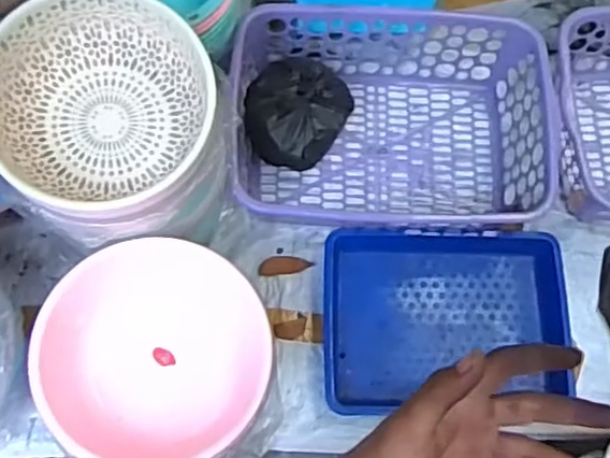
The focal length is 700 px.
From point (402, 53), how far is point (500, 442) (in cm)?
80.5

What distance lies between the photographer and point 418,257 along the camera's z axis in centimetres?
103.3

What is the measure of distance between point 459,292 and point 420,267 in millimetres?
68

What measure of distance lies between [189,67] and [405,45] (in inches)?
16.73

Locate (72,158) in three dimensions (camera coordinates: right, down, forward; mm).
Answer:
(-267, -80, 812)

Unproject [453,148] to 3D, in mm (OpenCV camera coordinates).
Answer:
(233, -124, 1115)

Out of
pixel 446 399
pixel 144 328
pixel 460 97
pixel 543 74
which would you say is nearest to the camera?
pixel 446 399

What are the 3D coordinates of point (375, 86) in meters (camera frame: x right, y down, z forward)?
(0.112, -0.225, 1.136)

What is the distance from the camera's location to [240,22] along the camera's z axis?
97.7 cm

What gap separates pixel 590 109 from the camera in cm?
113.6

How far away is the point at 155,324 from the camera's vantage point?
855 mm

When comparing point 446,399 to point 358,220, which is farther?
point 358,220

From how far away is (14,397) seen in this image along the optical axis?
88.4cm

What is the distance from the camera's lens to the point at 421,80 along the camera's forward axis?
1.151 metres

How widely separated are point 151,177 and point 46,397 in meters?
0.273

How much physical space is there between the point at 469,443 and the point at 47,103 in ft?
2.055

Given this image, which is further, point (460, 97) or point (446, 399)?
point (460, 97)

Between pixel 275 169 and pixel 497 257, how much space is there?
35.9cm

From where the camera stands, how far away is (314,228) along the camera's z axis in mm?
1047

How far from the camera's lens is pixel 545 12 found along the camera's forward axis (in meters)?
1.116

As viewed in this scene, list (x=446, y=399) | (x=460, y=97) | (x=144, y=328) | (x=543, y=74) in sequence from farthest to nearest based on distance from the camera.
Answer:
1. (x=460, y=97)
2. (x=543, y=74)
3. (x=144, y=328)
4. (x=446, y=399)

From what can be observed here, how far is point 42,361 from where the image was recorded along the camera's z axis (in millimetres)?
774

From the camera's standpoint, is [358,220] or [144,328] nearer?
[144,328]
